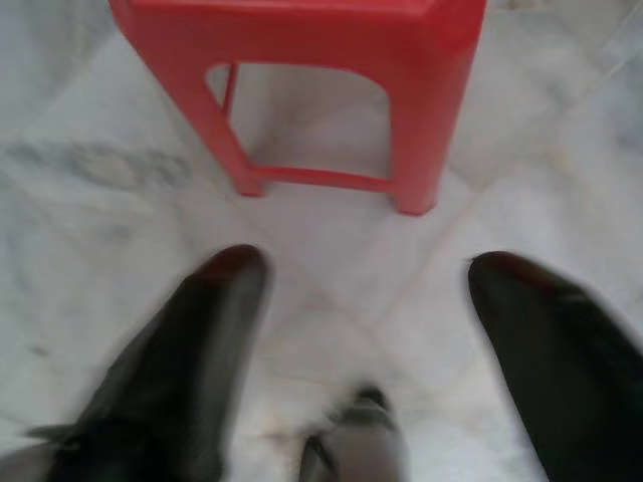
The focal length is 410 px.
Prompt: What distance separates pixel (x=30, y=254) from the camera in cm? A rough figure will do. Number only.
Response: 79

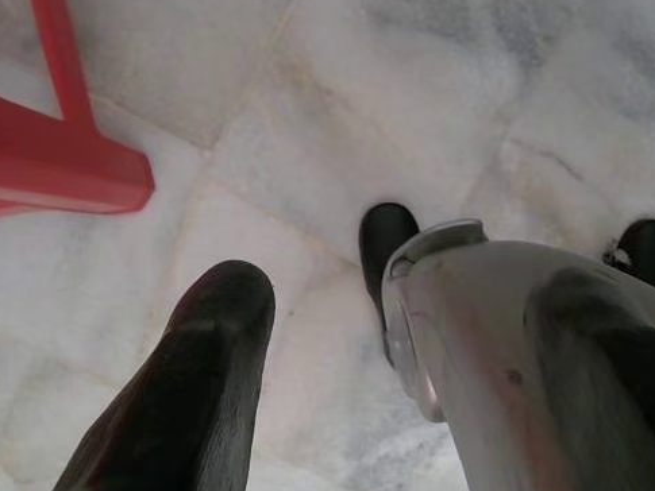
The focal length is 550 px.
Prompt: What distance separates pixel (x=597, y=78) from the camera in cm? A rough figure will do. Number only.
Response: 59

